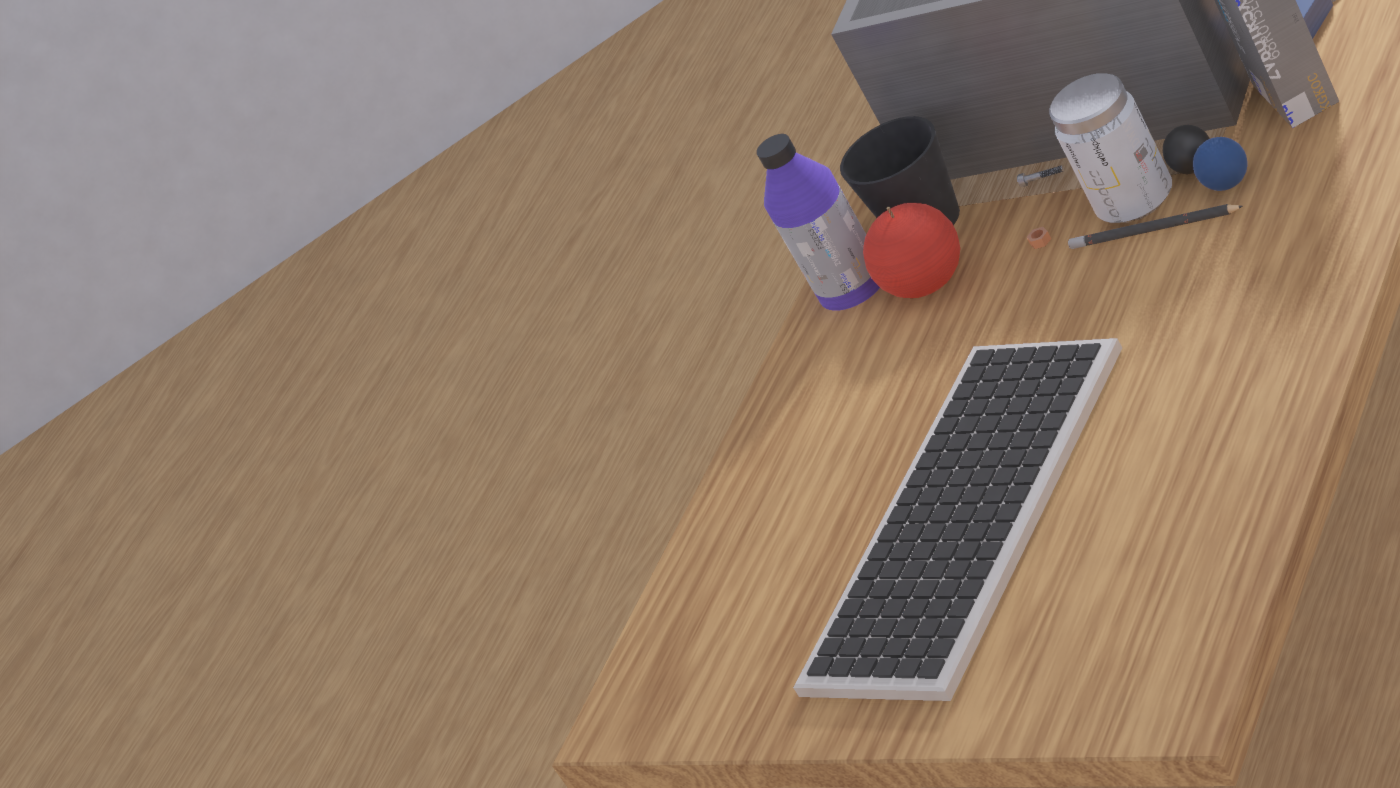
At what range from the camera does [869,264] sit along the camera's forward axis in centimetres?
247.9

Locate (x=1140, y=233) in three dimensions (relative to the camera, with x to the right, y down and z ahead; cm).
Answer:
(35.2, -12.8, 242.2)

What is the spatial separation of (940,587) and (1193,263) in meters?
0.367

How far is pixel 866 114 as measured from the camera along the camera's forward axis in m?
4.505

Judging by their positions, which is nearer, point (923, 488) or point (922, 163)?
point (923, 488)

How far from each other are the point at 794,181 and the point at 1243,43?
0.378 metres

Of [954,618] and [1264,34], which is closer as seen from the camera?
[954,618]

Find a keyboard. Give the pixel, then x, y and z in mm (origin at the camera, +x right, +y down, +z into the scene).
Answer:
[959,523], at (191, 95, 2230)

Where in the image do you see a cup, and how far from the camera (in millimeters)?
(900, 167), 2588 millimeters

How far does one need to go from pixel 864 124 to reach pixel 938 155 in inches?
77.58

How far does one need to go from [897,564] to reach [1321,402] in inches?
12.90

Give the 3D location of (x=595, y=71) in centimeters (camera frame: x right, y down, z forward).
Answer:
(-17.3, -53.3, 501.4)

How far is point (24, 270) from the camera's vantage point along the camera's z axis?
4.867 meters

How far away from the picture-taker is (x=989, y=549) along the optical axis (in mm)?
2191

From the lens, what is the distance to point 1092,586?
213.6cm

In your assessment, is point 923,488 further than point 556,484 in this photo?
No

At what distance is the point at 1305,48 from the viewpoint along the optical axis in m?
2.402

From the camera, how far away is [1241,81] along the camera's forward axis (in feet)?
8.202

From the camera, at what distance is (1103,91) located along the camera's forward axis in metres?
2.398
